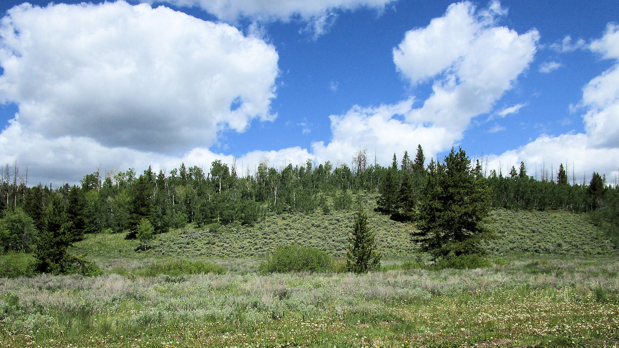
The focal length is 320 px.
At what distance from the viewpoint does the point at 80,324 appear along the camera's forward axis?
8.23m

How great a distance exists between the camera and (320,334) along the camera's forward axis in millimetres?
7561

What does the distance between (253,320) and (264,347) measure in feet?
6.13

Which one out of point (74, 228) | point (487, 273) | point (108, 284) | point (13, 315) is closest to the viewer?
point (13, 315)

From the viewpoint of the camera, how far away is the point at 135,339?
725cm

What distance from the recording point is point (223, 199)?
230 feet

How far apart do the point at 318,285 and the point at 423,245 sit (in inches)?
564

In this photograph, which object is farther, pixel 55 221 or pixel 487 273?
pixel 55 221

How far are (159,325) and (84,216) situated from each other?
2739 inches

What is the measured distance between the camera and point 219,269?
23406 mm

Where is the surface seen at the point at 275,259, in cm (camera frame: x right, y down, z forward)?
(-229, 576, 2186)

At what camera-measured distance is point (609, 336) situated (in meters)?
7.13

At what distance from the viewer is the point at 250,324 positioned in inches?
328

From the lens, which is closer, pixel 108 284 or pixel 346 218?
pixel 108 284

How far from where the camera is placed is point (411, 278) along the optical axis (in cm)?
1524

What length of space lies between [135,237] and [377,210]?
4870 cm

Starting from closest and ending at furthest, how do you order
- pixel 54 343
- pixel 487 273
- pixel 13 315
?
pixel 54 343, pixel 13 315, pixel 487 273

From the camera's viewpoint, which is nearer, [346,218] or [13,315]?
[13,315]

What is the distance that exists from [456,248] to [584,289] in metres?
11.9

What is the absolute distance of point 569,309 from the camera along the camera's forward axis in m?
9.49

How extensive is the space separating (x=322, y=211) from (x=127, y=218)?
39147 mm

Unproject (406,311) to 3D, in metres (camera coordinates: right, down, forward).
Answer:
(2.75, 3.93, 9.39)

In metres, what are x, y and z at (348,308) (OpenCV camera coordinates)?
(1.12, 3.92, 9.53)
